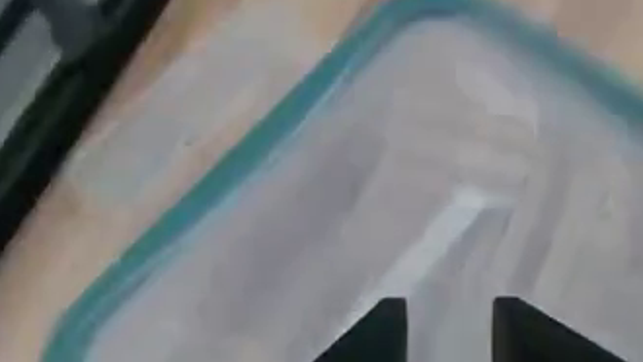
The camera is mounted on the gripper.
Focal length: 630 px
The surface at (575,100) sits 11 inches from the camera.
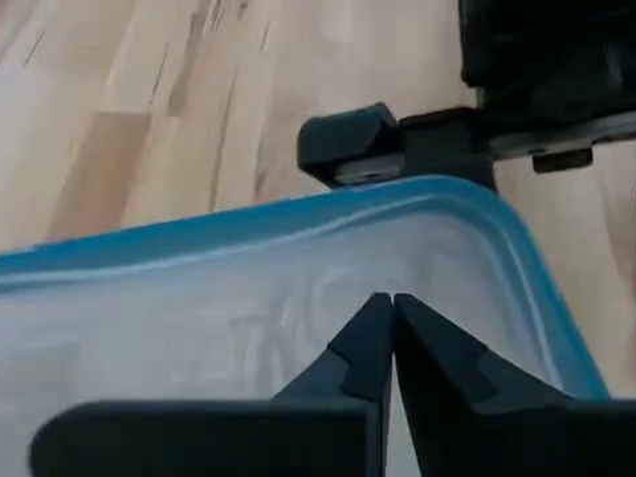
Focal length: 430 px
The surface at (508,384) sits 2 inches from the camera.
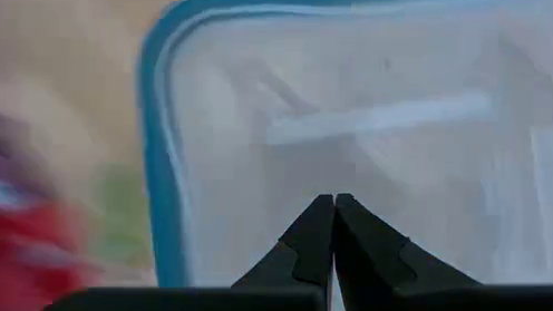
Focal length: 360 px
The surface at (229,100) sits 8 inches from the camera.
